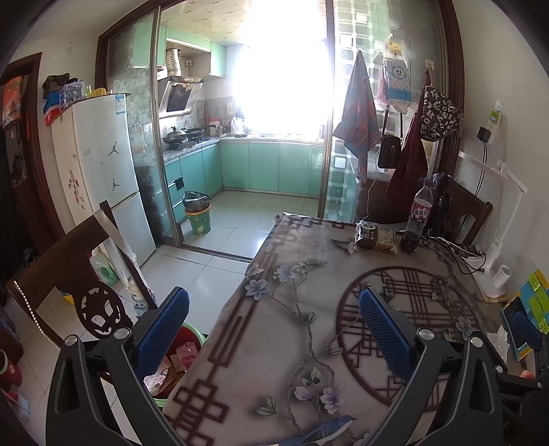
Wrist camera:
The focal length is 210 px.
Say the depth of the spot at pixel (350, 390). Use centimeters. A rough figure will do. ~27 cm
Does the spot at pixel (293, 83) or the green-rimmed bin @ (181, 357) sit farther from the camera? the spot at pixel (293, 83)
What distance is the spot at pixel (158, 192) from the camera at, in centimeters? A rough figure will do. ~160 cm
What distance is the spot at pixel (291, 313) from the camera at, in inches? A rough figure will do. ~17 in
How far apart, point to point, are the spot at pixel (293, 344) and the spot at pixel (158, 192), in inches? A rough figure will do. ~67 in
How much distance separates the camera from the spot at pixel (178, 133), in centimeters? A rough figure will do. ~209 cm
